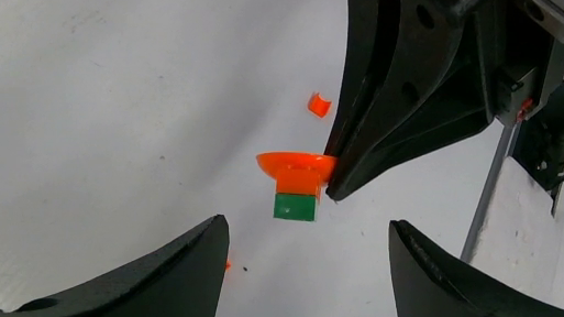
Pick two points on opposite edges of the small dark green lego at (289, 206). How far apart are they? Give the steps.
Physical span ≈ 1.6 cm
Opposite edges: (275, 205), (315, 209)
Span in the image = sqrt((315 - 275)^2 + (209 - 205)^2) = 40 px
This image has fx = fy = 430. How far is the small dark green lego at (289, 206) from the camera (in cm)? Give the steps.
Depth = focal length * physical span / span in the image = 430 * 1.6 / 40 = 17.2 cm
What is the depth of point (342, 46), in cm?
43.2
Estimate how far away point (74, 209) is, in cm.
27.3
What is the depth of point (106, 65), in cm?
30.8
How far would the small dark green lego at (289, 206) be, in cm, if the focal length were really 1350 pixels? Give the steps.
Depth = focal length * physical span / span in the image = 1350 * 1.6 / 40 = 54.0 cm
